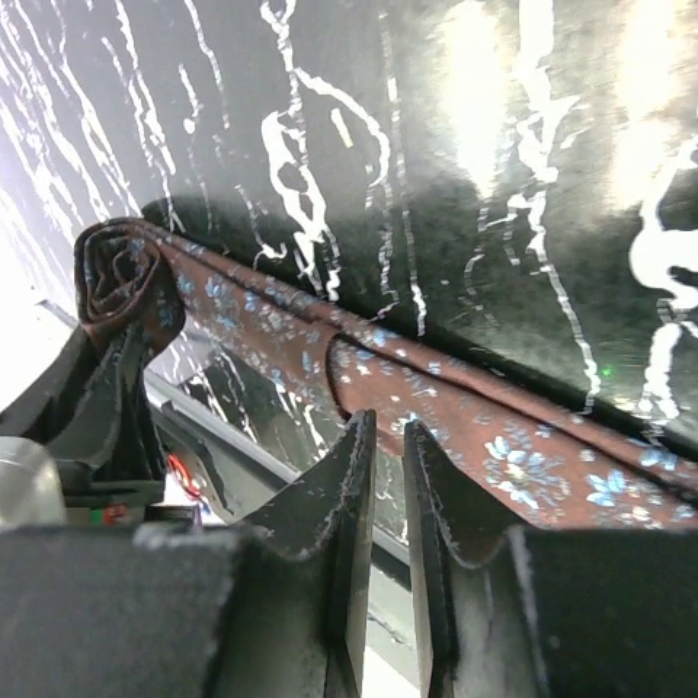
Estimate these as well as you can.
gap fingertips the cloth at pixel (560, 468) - 52 mm
